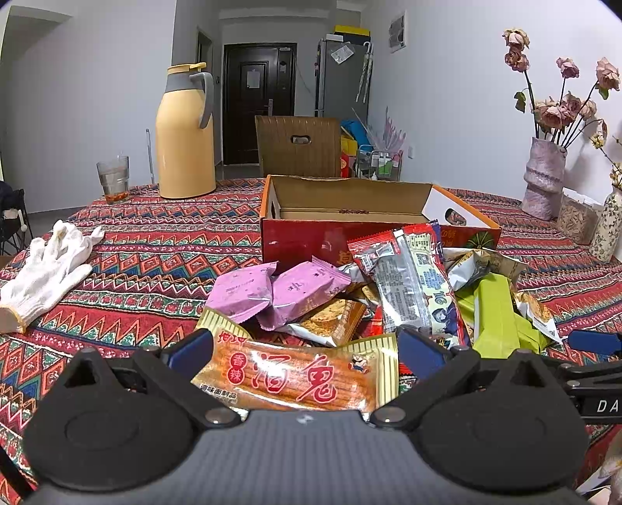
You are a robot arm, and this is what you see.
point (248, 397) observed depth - 188 millimeters
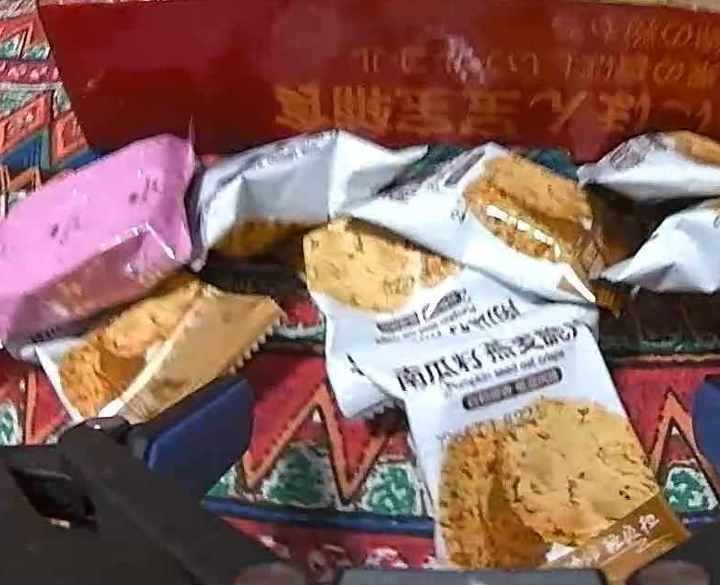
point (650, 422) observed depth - 171 millimeters
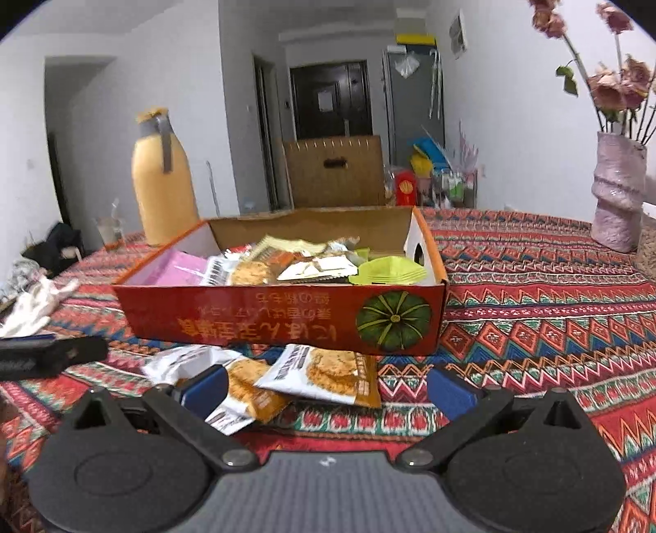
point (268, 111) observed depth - 3353 millimeters
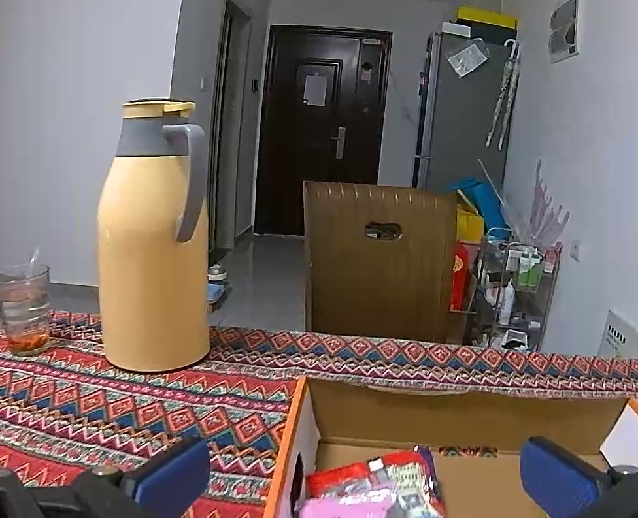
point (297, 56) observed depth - 4585 millimeters
